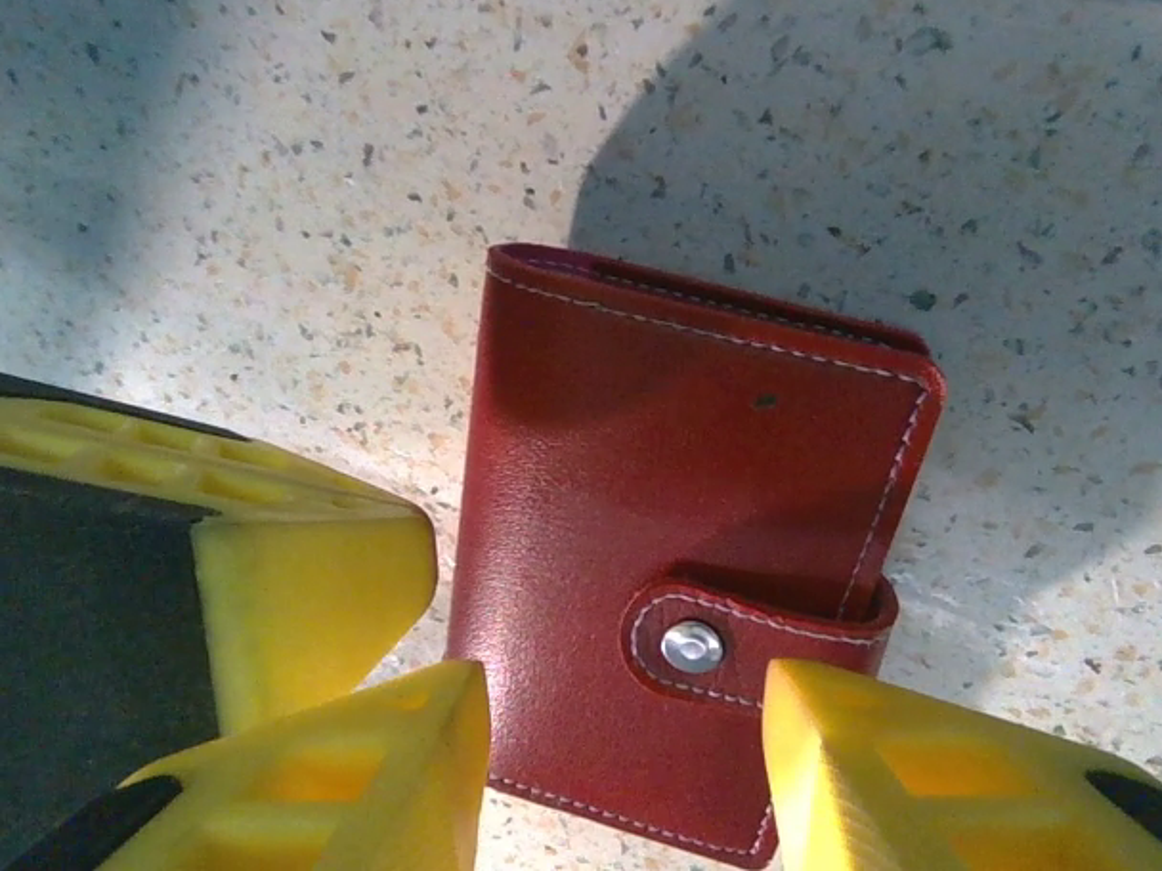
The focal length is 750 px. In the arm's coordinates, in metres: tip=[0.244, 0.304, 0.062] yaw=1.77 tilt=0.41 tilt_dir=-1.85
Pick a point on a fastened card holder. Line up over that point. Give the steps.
Fastened card holder: pixel (650, 451)
Spot straight below the gripper: (685, 598)
Gap right in the picture ≈ -0.005 m
Gap up in the picture ≈ 0.024 m
Picture right, in the arm's axes = (cos(yaw), sin(yaw)) = (cos(1.77), sin(1.77)) = (-0.198, 0.980)
Picture up, in the arm's axes = (-sin(yaw), cos(yaw)) = (-0.980, -0.198)
Move = gap right × picture right + gap up × picture up = -0.005 × (-0.198, 0.980) + 0.024 × (-0.980, -0.198) = (-0.023, -0.010) m
Target = tip + move = (0.244, 0.304) + (-0.023, -0.010) = (0.221, 0.294) m
Length of the move = √((-0.023)² + (-0.010)²) = 0.025 m
Lined up before moving (within 0.02 m)? 0.025 ≥ 0.02, so no
